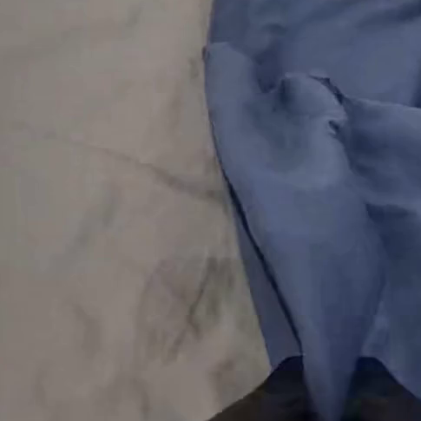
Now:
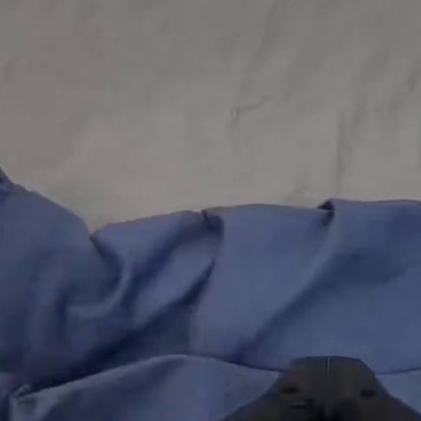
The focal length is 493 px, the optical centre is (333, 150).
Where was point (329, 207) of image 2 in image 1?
moved
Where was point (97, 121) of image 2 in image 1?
[226, 270]
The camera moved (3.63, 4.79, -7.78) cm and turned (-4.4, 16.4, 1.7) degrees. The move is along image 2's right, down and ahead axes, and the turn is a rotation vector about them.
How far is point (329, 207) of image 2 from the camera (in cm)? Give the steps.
In image 1: it moved, so can't triangulate
Depth ≈ 25.5 cm
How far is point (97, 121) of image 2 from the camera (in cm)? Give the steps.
In image 1: (226, 270)
Lens distortion: too large to triangulate
Depth ≈ 23.8 cm
